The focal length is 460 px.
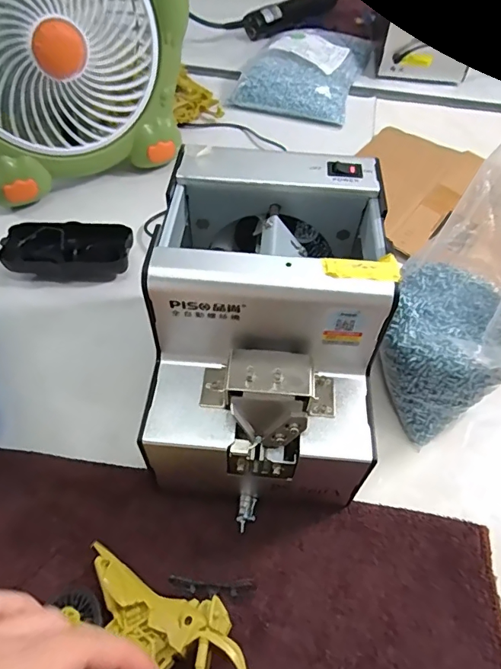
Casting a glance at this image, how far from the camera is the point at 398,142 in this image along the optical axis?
1.761ft

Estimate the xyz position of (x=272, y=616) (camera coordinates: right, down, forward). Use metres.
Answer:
(0.012, 0.160, 0.258)

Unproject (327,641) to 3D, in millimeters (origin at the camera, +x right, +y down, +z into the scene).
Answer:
(43, 170, 252)

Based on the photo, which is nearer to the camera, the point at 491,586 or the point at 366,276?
the point at 366,276

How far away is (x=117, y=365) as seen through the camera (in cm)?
36.6

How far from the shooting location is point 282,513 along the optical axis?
291 mm

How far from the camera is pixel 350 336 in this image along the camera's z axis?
0.797 feet

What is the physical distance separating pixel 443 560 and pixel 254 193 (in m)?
0.248

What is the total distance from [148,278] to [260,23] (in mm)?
667

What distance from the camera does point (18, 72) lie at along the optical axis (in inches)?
15.53

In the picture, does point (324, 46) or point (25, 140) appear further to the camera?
point (324, 46)

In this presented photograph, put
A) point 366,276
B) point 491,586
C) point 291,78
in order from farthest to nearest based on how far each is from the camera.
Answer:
point 291,78 → point 491,586 → point 366,276

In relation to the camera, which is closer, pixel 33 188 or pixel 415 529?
pixel 415 529

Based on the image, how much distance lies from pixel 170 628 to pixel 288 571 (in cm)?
7.5

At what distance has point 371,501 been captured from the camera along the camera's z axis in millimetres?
296

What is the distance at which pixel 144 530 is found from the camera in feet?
0.932

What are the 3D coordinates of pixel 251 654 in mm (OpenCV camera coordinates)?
(1, 174, 247)

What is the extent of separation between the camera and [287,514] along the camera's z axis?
290mm

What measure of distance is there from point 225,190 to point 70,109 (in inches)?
9.90

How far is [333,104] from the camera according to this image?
580 millimetres

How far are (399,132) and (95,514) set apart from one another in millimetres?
522

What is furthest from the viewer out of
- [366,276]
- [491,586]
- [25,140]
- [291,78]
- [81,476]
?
[291,78]
